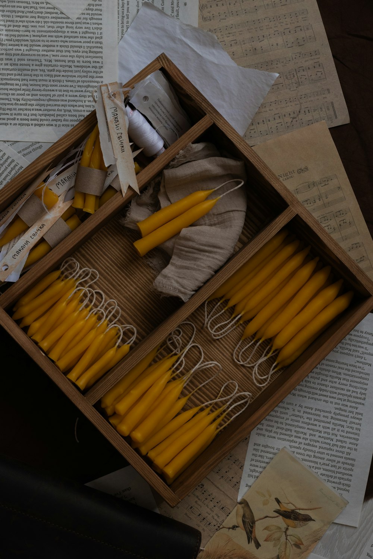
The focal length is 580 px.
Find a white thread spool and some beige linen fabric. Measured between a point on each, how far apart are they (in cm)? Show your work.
White thread spool: at (144, 133), depth ~ 65.7 cm
Beige linen fabric: at (206, 231), depth ~ 66.6 cm
Difference in the image plane ~ 13.0 cm
Depth difference = 66.6 - 65.7 = 0.9 cm
Straight-line distance = sqrt(difference in the image plane**2 + depth difference**2) = sqrt(13.0**2 + 0.9**2) = 13.0 cm
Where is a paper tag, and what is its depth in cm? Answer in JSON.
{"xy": [119, 134], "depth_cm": 63.9}
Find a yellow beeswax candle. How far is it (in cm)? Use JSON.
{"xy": [174, 227], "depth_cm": 66.3}
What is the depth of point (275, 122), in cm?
76.6
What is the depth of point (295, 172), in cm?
76.0
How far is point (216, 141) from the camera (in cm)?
69.1
